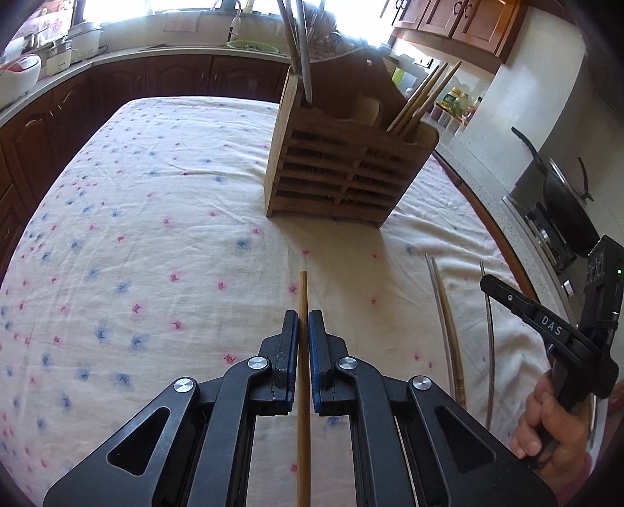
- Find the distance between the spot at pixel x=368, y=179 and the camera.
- Estimated at 22.4 cm.
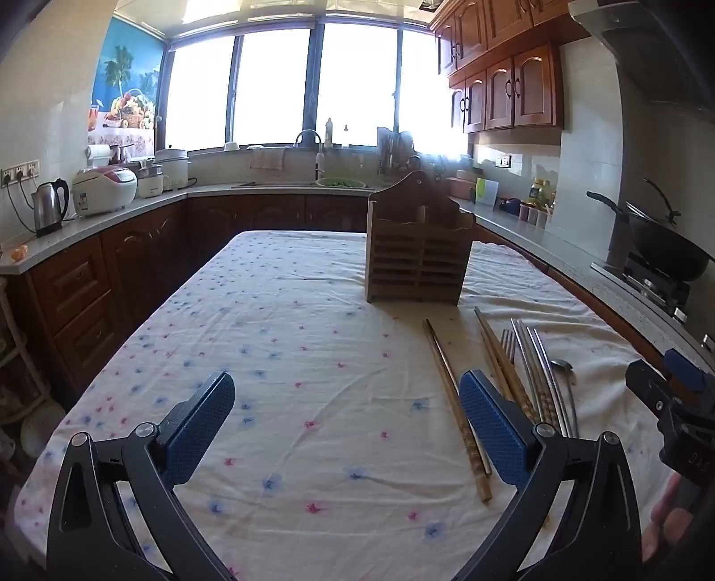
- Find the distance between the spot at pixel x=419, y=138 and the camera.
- Estimated at 188.2 cm.
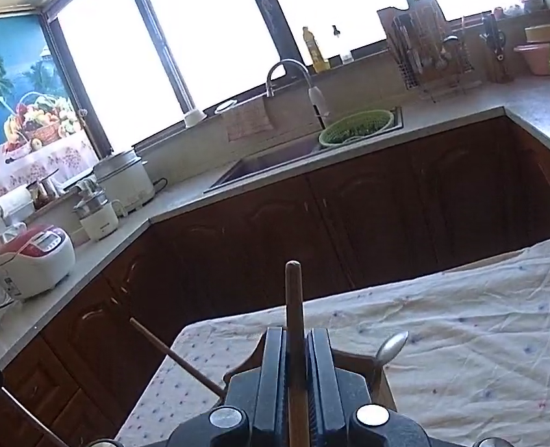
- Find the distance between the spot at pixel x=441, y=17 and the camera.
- Estimated at 136.6 cm.
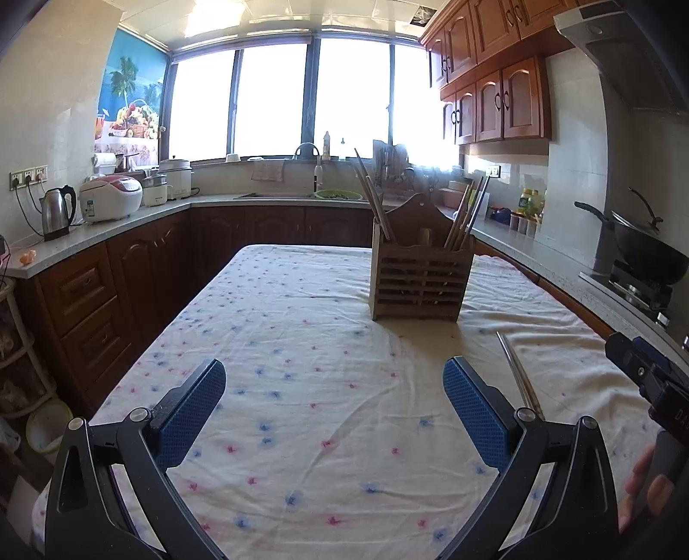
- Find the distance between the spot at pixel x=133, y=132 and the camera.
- Estimated at 137.8 cm.
